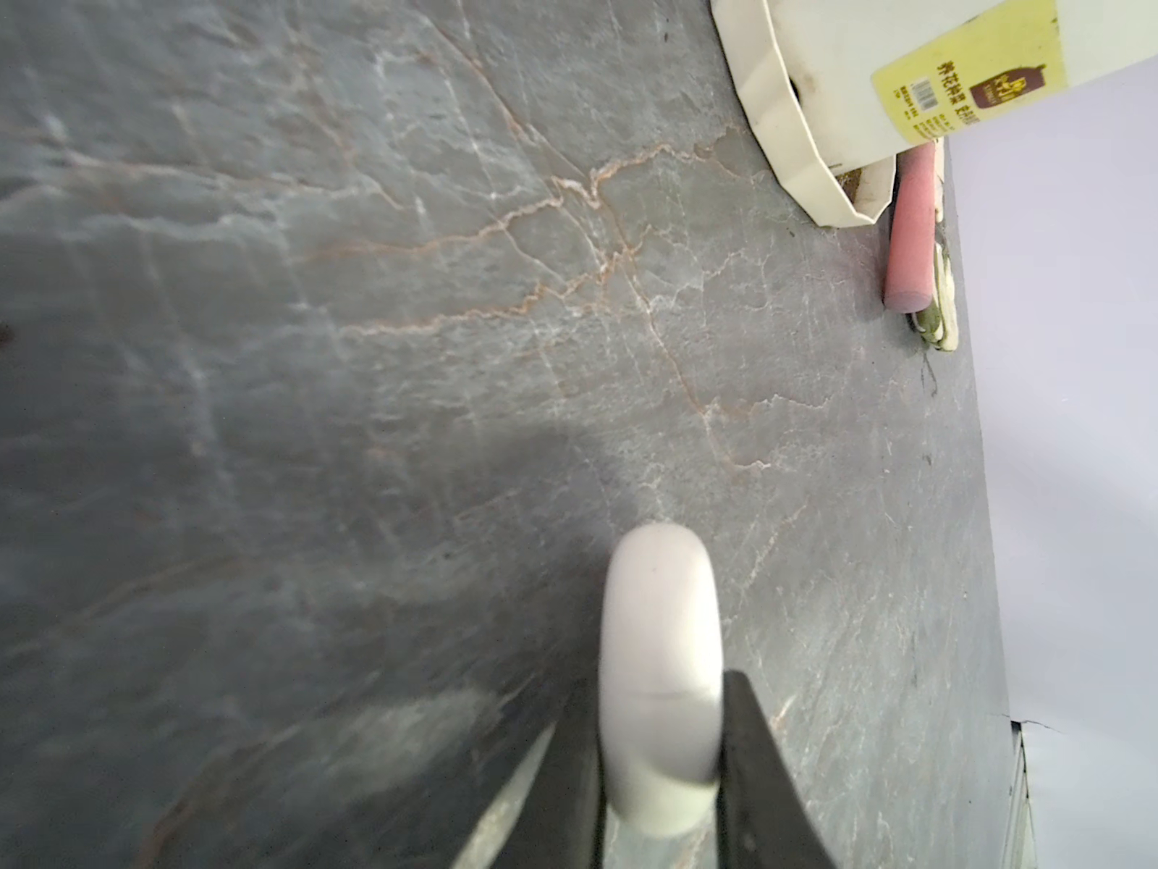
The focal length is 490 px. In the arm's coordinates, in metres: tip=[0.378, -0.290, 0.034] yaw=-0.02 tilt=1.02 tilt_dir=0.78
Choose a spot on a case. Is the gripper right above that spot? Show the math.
Case: at (660, 661)
Spot straight below the gripper: (584, 685)
Offset right in the image ≈ -0.015 m, ignoring height (the point only appears right of the landing spot because of the viewpoint)
Offset up in the image ≈ 0.013 m
Image right, in the arm's axes = (cos(yaw), sin(yaw)) = (cos(-0.02), sin(-0.02)) = (1.000, -0.020)
Image up, in the arm's axes = (-sin(yaw), cos(yaw)) = (0.020, 1.000)
Move = offset right × image right + offset up × image up = -0.015 × (1.000, -0.020) + 0.013 × (0.020, 1.000) = (-0.015, 0.013) m
New position = tip + move = (0.378, -0.290) + (-0.015, 0.013) = (0.363, -0.277) m
Length of the move = √((-0.015)² + 0.013²) = 0.01985 m
Lined up (within 0.02 m)? 0.01985 < 0.02, so yes
